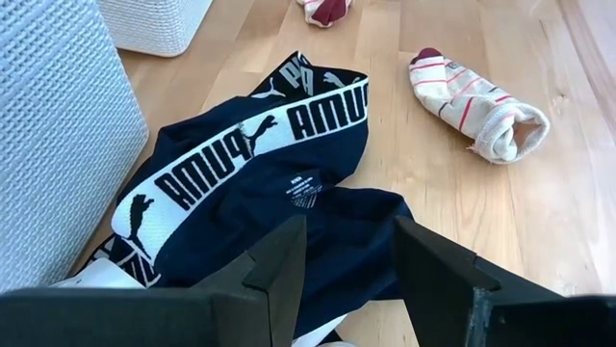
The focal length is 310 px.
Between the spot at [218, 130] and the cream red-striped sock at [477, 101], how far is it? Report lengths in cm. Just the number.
20.3
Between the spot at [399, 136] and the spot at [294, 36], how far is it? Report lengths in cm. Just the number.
18.0
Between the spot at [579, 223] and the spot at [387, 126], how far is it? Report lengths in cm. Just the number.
16.3
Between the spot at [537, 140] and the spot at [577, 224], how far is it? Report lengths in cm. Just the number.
6.8
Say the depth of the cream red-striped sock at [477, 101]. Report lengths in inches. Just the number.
9.8
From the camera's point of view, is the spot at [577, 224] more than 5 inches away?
Yes
